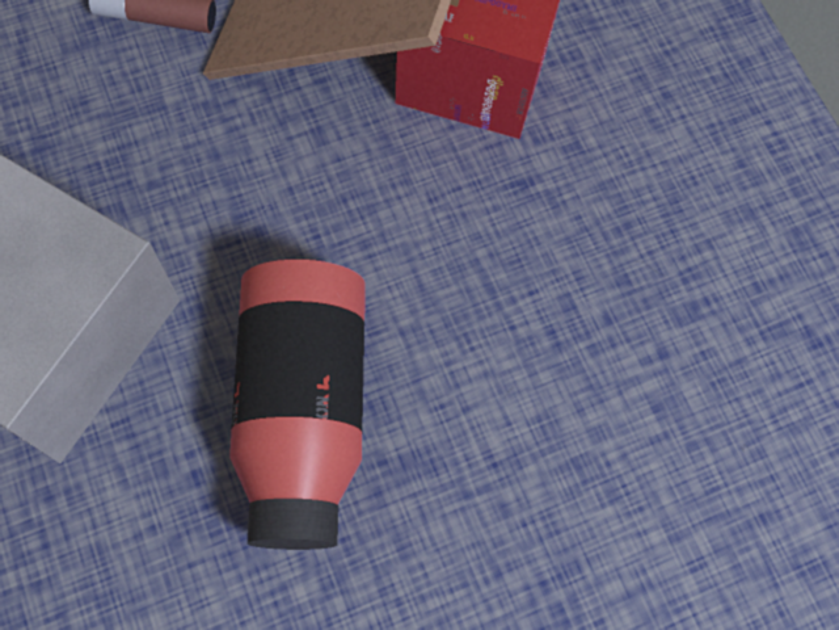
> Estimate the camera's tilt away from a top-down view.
20 deg
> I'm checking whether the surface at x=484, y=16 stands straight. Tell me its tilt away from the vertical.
90 deg
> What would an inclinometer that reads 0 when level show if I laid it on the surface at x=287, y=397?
5 deg
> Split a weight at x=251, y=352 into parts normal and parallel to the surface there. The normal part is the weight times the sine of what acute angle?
45 deg
